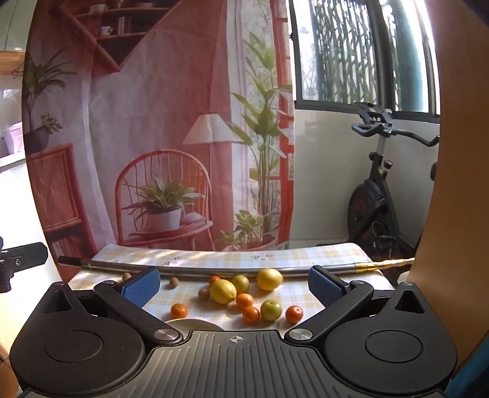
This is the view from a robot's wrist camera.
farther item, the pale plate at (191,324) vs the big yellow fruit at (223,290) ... The big yellow fruit.
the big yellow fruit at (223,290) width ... 60 mm.
